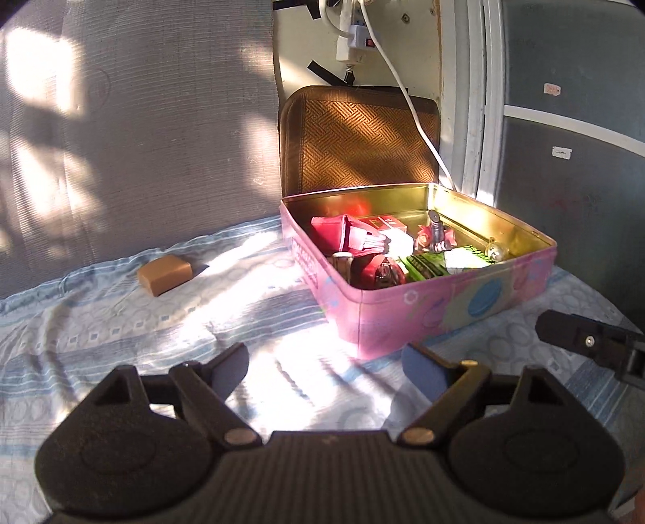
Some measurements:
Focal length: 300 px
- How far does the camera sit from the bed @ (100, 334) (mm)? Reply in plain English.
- In this image, the depth of the bed @ (100, 334) is roughly 275 millimeters.
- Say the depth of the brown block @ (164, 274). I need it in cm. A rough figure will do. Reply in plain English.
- From the viewpoint of this photo, the brown block @ (164, 274) is 36 centimeters away.
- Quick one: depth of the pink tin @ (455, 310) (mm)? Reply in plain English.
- The camera is separated from the pink tin @ (455, 310) by 264 millimeters.
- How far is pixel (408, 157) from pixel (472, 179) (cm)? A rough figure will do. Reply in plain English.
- The distance of pixel (408, 157) from pixel (472, 179) is about 17 centimeters.
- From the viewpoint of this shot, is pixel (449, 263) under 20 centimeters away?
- Nope
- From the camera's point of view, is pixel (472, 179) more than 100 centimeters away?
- Nope
